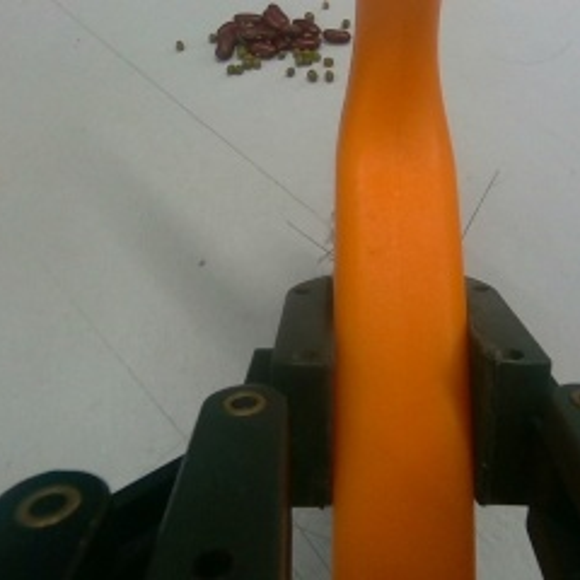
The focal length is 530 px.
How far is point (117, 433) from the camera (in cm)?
17.0
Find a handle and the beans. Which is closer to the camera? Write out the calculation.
Handle: at (397, 242), depth: about 8.9 cm
Beans: at (269, 37), depth: about 26.5 cm
Compare the depths: 8.9 < 26.5
Closer to the camera: handle
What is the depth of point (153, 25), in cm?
27.9
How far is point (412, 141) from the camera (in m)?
0.094
